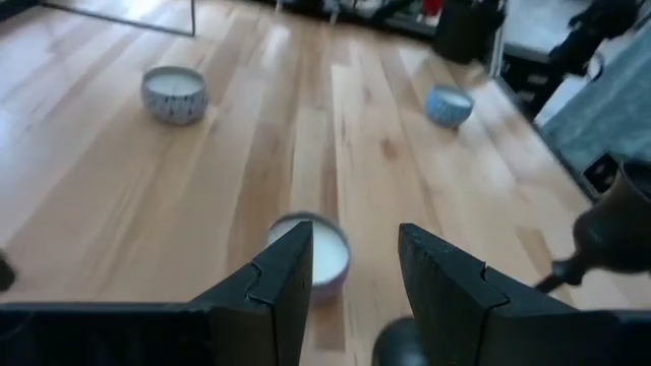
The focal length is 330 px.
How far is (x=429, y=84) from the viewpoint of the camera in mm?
552

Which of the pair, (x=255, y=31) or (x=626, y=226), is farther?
(x=255, y=31)

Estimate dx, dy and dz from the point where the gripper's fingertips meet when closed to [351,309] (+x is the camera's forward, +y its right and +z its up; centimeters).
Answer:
(12.3, 0.6, -6.8)

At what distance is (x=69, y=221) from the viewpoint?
9.12 inches

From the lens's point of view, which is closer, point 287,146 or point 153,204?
point 153,204

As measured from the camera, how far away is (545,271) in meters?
0.302

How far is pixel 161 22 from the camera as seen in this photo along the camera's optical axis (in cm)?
49.3

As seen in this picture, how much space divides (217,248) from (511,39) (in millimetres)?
852

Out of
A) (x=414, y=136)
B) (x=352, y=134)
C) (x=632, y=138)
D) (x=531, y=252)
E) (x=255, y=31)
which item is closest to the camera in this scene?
(x=531, y=252)

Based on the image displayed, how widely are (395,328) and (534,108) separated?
2.615 feet

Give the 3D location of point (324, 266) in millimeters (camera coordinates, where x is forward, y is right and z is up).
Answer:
(218, -2, -53)

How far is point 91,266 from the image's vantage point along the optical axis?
212mm

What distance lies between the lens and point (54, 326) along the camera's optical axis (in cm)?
3.5

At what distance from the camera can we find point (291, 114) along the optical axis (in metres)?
0.393

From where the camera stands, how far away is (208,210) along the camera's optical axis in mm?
265

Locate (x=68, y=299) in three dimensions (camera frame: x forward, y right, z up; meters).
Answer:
(0.196, -0.156, -0.068)

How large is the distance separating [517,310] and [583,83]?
308.9 cm

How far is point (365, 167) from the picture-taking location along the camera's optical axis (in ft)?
1.157

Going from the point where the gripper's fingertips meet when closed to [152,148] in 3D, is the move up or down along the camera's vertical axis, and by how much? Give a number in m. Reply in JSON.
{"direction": "up", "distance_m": 0.054}

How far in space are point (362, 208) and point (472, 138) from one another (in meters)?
0.235

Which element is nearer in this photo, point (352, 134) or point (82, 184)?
point (82, 184)

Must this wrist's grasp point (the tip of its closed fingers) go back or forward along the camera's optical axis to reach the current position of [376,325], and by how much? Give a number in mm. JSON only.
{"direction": "forward", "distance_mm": 118}

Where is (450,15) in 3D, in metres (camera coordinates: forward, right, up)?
(0.613, 0.229, 0.320)

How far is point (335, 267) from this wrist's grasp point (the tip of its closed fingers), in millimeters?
114

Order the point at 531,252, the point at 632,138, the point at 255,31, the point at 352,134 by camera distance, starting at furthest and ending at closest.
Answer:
the point at 632,138 → the point at 255,31 → the point at 352,134 → the point at 531,252

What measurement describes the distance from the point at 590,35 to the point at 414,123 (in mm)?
567

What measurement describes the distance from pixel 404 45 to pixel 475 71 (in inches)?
5.92
